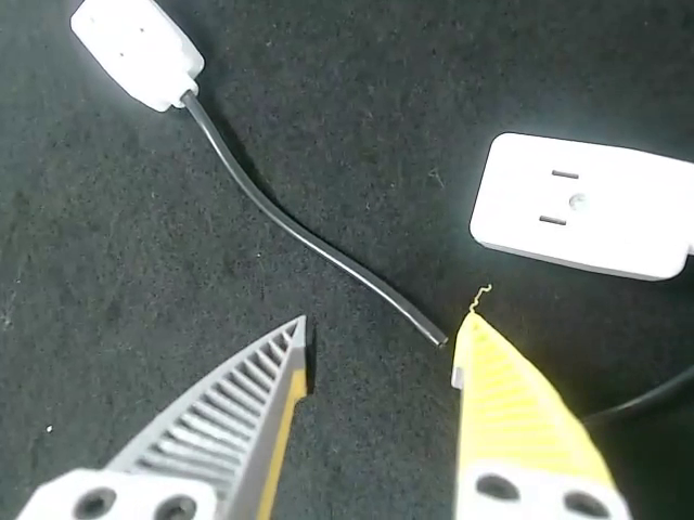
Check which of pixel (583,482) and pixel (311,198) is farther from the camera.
Pixel (311,198).

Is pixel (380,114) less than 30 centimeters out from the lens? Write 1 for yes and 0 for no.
1

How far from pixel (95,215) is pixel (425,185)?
13.3 centimeters.

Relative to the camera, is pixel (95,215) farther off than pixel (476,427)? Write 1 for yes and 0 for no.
1

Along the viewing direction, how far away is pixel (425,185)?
15.7 centimeters.

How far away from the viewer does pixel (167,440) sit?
8.6 centimeters.

